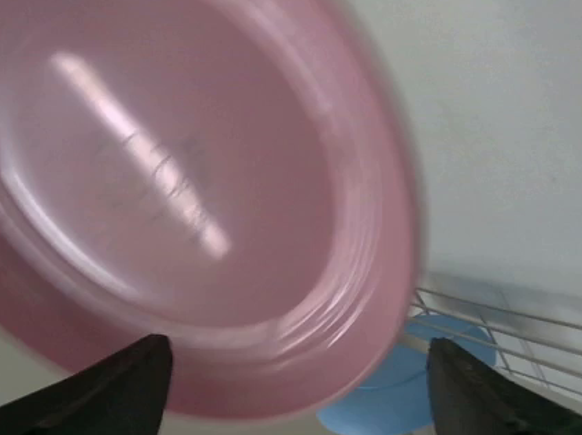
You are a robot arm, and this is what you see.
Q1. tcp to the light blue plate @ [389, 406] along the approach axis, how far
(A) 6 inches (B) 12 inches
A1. A

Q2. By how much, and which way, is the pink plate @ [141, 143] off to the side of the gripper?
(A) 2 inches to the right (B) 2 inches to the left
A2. B

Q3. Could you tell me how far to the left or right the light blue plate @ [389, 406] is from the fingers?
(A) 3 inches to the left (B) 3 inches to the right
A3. B

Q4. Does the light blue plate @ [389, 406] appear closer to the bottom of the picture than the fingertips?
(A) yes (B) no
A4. A

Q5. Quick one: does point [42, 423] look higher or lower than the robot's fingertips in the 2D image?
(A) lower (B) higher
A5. A

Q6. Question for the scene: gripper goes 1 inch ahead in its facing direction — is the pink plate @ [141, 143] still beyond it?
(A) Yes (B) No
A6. A

